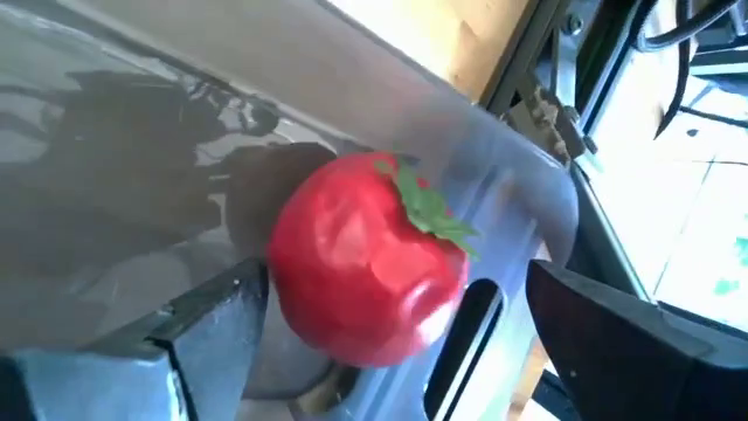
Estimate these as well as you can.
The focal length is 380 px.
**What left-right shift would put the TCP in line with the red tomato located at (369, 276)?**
1.1 cm left

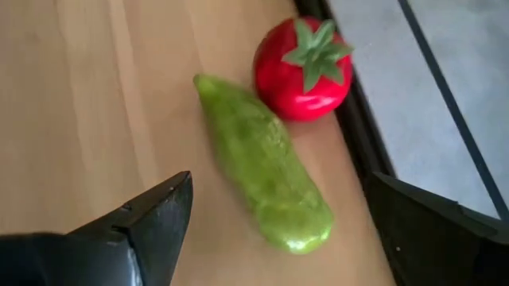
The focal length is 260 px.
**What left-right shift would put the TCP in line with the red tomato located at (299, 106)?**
1.8 cm right

